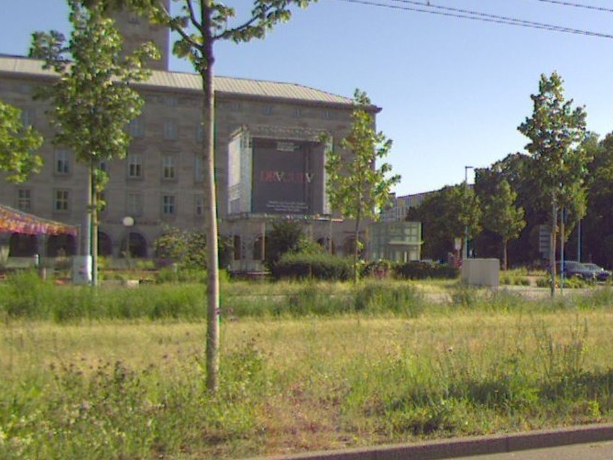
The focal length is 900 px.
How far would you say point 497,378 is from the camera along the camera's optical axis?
7.76m

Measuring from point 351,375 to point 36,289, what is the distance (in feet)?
29.2

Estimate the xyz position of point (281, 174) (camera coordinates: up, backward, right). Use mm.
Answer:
(3133, -54903, -1225)

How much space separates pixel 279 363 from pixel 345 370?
900 millimetres

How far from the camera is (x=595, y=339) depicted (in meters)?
11.4

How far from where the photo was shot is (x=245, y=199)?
195ft

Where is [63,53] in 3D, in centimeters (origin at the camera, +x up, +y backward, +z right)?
(310, -1818, -425)

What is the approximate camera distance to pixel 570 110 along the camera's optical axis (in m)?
20.8

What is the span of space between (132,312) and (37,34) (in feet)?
17.5

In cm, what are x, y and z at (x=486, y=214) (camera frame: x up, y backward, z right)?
(89, -5533, 1111)

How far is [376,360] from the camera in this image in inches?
374

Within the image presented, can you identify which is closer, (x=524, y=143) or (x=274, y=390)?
(x=274, y=390)

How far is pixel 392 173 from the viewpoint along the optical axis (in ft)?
114

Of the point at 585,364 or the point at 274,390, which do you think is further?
the point at 585,364

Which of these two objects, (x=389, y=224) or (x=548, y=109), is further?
(x=389, y=224)

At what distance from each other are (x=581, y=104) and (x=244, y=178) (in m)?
39.6

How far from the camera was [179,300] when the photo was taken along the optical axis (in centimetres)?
1695

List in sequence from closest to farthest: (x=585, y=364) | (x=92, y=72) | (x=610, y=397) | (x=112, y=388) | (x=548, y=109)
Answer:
1. (x=112, y=388)
2. (x=610, y=397)
3. (x=585, y=364)
4. (x=92, y=72)
5. (x=548, y=109)

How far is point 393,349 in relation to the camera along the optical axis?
31.9 ft

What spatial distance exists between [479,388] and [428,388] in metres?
0.50

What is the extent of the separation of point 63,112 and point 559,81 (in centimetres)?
1102

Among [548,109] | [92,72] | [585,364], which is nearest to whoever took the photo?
[585,364]

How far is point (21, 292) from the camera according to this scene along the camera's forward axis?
15967mm
